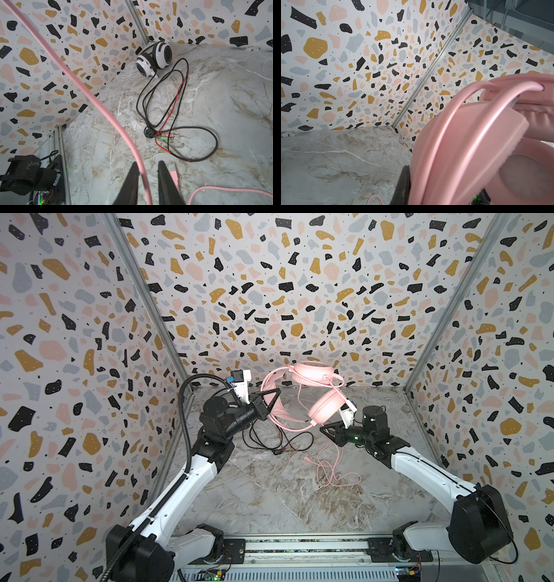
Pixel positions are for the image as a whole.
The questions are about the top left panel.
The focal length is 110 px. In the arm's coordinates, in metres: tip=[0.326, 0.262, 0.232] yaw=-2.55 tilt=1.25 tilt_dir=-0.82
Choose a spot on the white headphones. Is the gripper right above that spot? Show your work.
White headphones: pixel (153, 59)
Where the gripper would land: (192, 195)
Offset right in the image ~ -0.033 m
Offset up in the image ~ 0.405 m
Image right, in the arm's axes = (cos(yaw), sin(yaw)) = (cos(-2.55), sin(-2.55)) = (-0.830, -0.558)
Image up, in the arm's axes = (-sin(yaw), cos(yaw)) = (0.558, -0.830)
Move = offset right * image right + offset up * image up = -0.033 * (-0.830, -0.558) + 0.405 * (0.558, -0.830) = (0.253, -0.318) m
New position = tip + move = (0.326, 0.262) + (0.253, -0.318) = (0.579, -0.056) m
Length of the move = sqrt(0.253**2 + (-0.318)**2) = 0.406 m
Lined up (within 0.02 m)? 0.406 >= 0.02, so no
